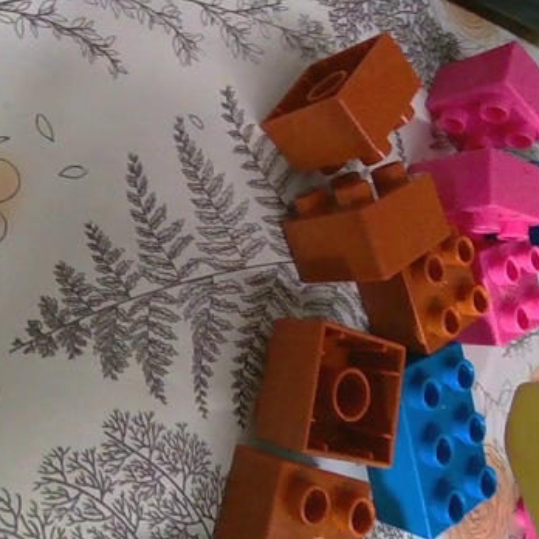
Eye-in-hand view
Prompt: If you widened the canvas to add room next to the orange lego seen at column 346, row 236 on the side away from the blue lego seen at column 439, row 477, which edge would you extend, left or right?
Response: Left.

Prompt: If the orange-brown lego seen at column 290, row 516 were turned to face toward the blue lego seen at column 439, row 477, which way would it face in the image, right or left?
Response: Right.

